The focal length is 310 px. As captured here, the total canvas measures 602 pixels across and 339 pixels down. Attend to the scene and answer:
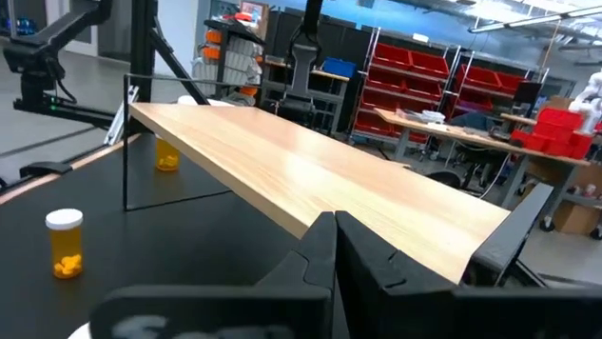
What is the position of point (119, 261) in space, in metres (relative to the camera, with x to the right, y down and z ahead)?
(-0.193, 0.097, 0.326)

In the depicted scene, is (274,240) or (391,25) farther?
(391,25)

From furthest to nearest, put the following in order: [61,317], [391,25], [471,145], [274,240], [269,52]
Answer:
[391,25], [269,52], [471,145], [274,240], [61,317]

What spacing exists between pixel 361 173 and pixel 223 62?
8.084 ft

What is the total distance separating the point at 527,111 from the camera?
11.895 feet

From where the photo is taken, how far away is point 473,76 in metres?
4.014

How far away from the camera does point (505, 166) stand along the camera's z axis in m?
3.118

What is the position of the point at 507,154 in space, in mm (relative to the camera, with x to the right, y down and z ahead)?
(1905, -136, 2817)

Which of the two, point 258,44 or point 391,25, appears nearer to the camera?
point 258,44

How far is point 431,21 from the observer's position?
4381mm

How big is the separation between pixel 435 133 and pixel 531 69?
284.3 centimetres

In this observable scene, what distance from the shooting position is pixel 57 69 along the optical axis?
0.710 meters

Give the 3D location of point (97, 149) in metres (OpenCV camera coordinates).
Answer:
(-0.391, -0.037, 0.590)

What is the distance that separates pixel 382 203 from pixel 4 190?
482 mm

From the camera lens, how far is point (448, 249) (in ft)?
0.618

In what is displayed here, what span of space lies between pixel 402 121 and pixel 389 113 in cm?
33.6

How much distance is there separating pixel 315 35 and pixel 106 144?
1.910 feet

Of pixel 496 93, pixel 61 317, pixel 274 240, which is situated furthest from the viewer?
pixel 496 93

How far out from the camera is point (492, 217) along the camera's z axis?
252 millimetres

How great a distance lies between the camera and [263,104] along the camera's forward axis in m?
3.870

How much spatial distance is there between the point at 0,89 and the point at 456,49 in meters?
5.574

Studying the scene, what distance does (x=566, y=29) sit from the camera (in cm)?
403.8

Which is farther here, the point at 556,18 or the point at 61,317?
the point at 556,18
